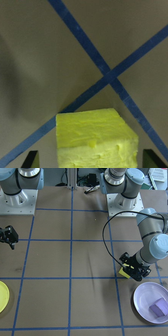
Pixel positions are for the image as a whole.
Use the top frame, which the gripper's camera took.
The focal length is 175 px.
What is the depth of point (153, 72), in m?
0.18
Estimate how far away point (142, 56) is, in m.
0.18
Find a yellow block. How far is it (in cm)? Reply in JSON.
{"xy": [95, 150], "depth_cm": 13.0}
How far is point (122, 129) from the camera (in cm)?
14.2
